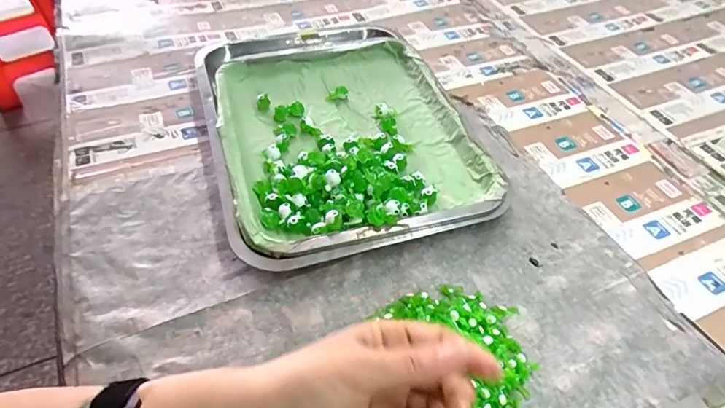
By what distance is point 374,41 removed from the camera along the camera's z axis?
1.970ft

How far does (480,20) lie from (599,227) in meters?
0.40

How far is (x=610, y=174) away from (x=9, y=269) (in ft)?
4.51

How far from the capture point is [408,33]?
2.164 ft

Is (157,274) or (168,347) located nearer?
(168,347)

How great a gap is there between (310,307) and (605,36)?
604 millimetres

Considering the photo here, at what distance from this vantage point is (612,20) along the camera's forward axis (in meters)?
0.71

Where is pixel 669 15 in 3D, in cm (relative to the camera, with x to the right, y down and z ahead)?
(47.3, -29.1, 72.4)

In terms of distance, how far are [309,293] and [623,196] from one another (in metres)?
0.33

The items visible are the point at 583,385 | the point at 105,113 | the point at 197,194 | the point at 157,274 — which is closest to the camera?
the point at 583,385

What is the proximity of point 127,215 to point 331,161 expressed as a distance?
0.623ft

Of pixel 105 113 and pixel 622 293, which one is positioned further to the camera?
pixel 105 113

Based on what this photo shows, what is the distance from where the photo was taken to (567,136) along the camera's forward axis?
1.737 ft

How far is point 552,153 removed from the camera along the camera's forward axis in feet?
1.68

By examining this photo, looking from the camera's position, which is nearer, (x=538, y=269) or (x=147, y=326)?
(x=147, y=326)

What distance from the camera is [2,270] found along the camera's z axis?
119.1cm

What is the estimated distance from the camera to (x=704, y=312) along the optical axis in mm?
386

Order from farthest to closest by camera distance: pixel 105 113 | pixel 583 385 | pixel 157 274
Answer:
pixel 105 113, pixel 157 274, pixel 583 385

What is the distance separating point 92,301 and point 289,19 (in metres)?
0.47

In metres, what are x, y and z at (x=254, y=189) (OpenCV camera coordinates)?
(-0.099, -0.014, 0.431)

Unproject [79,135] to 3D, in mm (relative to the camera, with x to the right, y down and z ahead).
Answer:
(-300, -72, 496)

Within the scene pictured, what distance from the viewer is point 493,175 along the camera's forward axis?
1.446 feet

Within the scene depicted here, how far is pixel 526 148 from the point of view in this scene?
1.687ft
